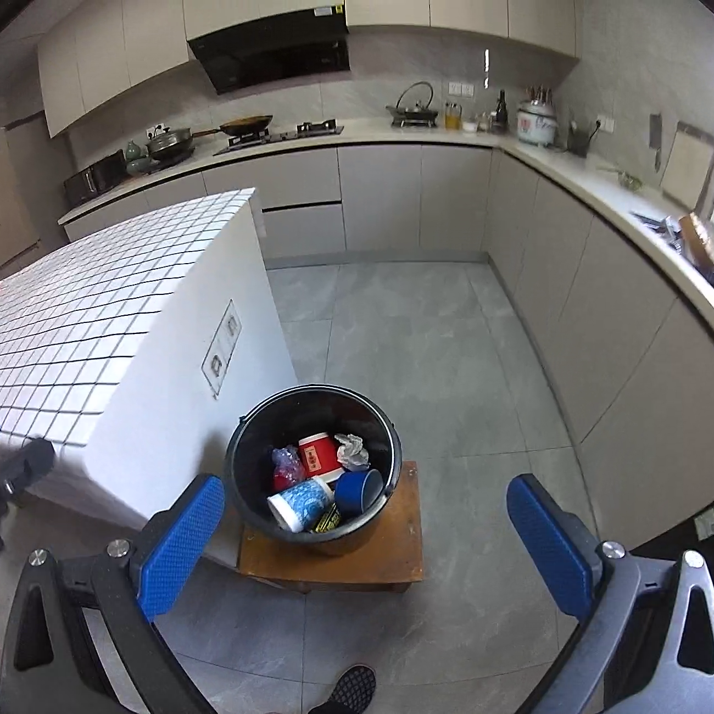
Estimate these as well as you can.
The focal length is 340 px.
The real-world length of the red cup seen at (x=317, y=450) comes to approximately 8.3 cm.
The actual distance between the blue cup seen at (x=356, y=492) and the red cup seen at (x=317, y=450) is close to 10.3 cm.
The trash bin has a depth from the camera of 54.2 cm.
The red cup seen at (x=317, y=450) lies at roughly 54.4 cm from the camera.
